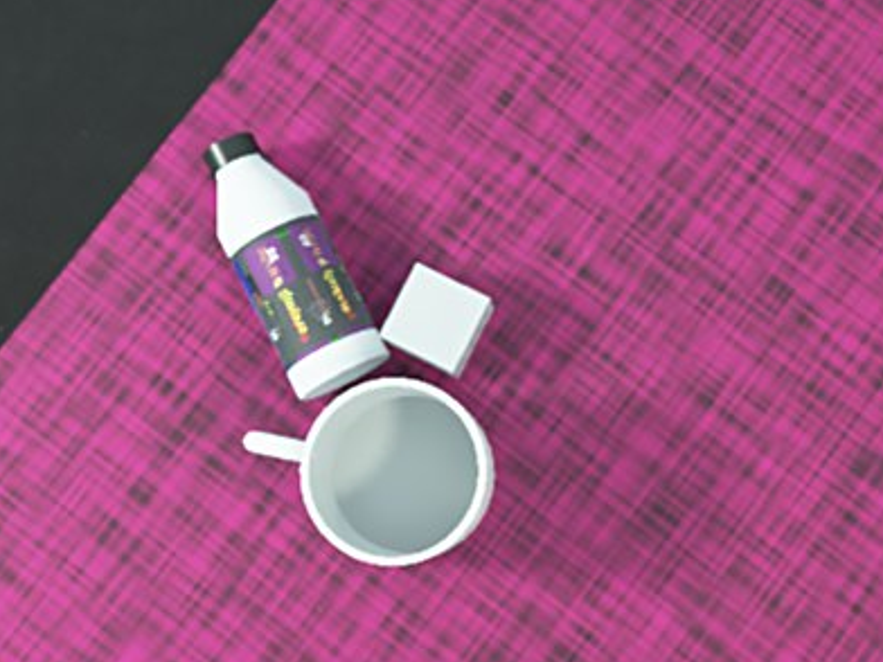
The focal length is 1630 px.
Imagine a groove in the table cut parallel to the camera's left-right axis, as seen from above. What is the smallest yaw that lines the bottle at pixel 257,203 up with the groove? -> 63°
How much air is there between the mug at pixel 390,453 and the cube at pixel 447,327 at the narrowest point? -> 1.3 centimetres
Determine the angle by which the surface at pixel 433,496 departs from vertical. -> 90°
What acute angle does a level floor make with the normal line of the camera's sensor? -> 82°
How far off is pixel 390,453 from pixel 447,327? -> 8.2 centimetres
